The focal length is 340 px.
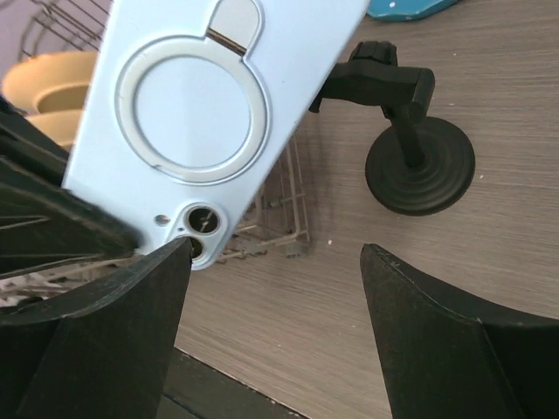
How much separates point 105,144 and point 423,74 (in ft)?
0.53

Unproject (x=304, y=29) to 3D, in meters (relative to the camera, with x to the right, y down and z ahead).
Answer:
(0.008, -0.061, 0.114)

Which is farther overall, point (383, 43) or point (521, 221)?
point (521, 221)

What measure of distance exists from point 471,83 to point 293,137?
0.712 feet

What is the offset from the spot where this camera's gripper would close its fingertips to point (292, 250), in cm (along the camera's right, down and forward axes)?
(1.5, 2.9, 23.7)

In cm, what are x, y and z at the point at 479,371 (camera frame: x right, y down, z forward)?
(3.6, 3.0, 6.2)

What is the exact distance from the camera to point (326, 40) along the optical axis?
0.383 feet

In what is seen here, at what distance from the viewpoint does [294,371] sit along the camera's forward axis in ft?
1.26

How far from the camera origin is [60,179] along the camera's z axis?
0.496 feet

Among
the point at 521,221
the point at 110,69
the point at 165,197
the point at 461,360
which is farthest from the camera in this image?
the point at 521,221

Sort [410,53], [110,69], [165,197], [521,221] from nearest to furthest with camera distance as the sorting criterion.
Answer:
[110,69], [165,197], [521,221], [410,53]

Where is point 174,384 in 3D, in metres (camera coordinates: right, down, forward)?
(-0.141, 0.233, 0.450)

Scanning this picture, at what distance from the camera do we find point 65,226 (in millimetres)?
144

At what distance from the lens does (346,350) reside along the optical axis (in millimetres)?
364

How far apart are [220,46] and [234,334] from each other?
0.38m

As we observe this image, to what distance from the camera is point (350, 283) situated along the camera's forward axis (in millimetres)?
380

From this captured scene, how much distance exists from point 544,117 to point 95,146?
39.3 centimetres

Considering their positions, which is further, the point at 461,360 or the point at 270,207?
the point at 270,207

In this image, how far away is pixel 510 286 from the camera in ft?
1.02

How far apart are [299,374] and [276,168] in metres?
0.26

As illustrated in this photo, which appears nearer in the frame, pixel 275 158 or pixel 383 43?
pixel 275 158

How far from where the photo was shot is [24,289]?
46.1cm

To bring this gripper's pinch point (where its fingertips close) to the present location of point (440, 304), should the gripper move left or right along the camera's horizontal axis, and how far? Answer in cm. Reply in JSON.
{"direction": "right", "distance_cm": 4.0}

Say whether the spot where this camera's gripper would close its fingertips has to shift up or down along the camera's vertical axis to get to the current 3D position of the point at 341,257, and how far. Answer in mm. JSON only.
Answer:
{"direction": "down", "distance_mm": 38}

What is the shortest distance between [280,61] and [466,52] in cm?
36.2

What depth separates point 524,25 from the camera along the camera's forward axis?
0.36 meters

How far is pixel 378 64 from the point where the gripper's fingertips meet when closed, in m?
0.12
